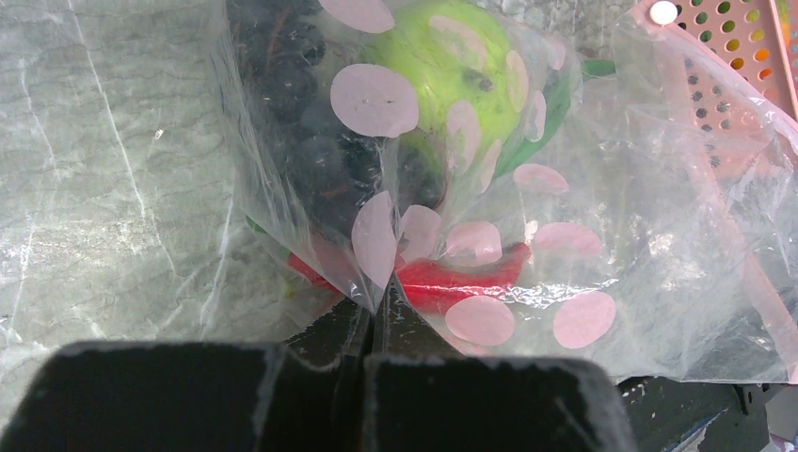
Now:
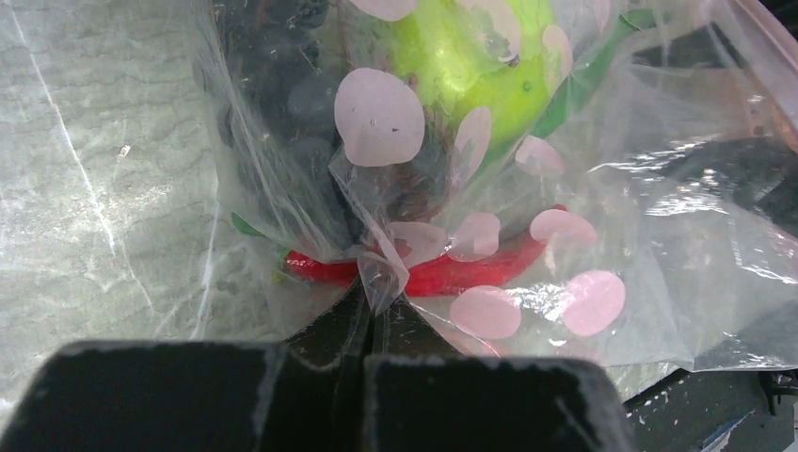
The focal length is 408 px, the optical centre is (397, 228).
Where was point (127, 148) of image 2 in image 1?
[161, 131]
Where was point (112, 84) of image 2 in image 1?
[151, 78]
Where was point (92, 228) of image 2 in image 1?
[127, 198]
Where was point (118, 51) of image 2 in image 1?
[157, 52]
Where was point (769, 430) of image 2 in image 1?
[743, 429]
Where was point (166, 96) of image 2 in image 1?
[195, 90]
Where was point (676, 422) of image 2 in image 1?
[653, 415]
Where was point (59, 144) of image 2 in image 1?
[105, 125]
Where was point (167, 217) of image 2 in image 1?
[192, 193]
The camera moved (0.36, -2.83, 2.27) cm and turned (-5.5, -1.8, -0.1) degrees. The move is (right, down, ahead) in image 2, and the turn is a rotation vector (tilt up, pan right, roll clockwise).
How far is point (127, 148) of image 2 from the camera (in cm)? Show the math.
In image 1: (161, 131)
Lens distortion: small
Corrected for the turn = (161, 131) rotated by (5.5, 1.8, 0.1) degrees = (172, 90)
Disparity in y = 90 - 148 = -58 px
Pixels from centre = 90 - 228 = -138 px
Depth = (focal length * move down - pixels from centre * move ahead) / disparity = (408 * (-2.83) - (-138) * 2.27) / (-58) = (-1154.64 - (-313.26)) / (-58) = -841.38 / (-58) = 14.5 cm
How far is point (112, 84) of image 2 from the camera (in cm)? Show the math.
In image 1: (151, 78)
Lens distortion: small
Corrected for the turn = (151, 78) rotated by (5.5, 1.8, 0.1) degrees = (159, 35)
Disparity in y = 35 - 84 = -49 px
Pixels from centre = 35 - 228 = -193 px
Depth = (focal length * move down - pixels from centre * move ahead) / disparity = (408 * (-2.83) - (-193) * 2.27) / (-49) = (-1154.64 - (-438.11)) / (-49) = -716.53 / (-49) = 14.6 cm
